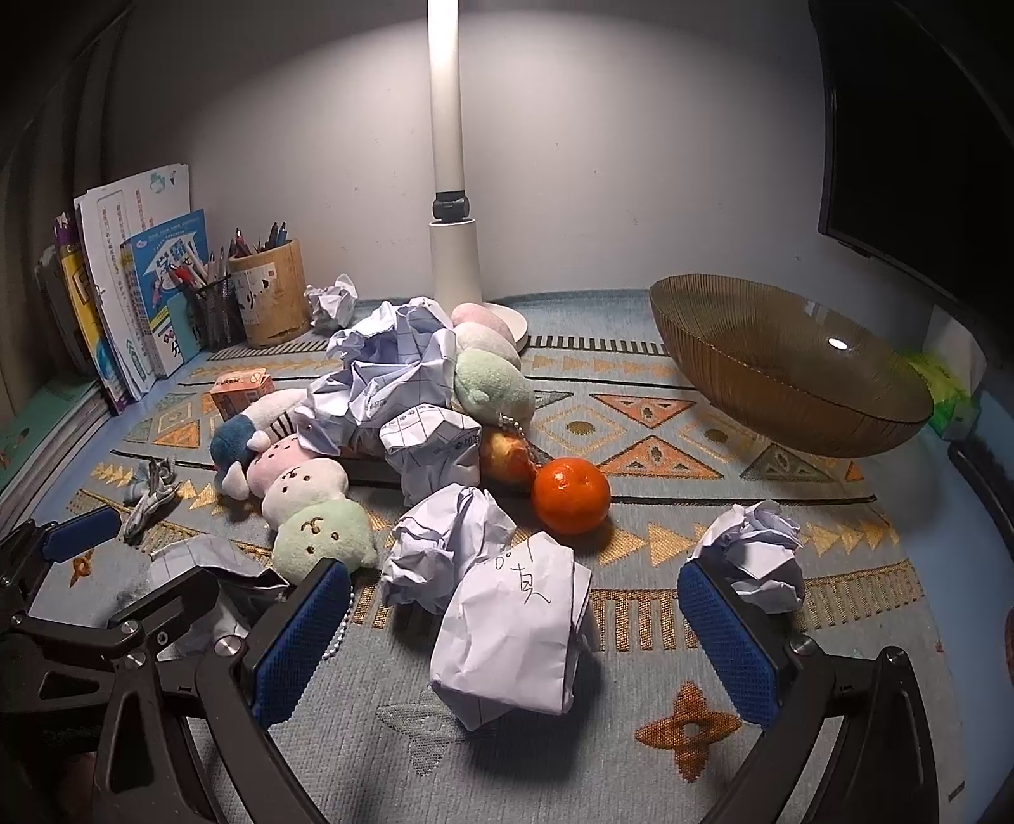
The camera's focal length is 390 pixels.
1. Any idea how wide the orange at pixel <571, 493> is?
approximately 3.7 centimetres
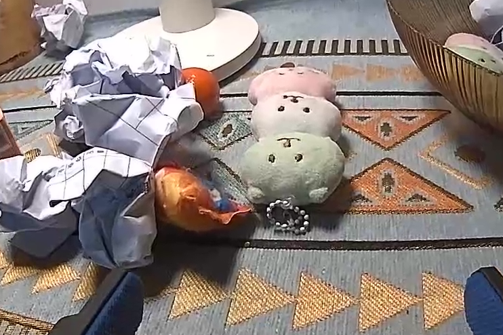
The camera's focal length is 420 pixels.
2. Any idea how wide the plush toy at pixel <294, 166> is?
approximately 3.2 centimetres
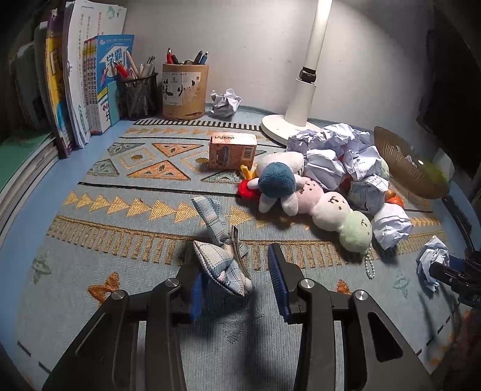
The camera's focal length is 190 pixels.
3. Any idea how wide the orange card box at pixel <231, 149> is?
approximately 5.7 centimetres
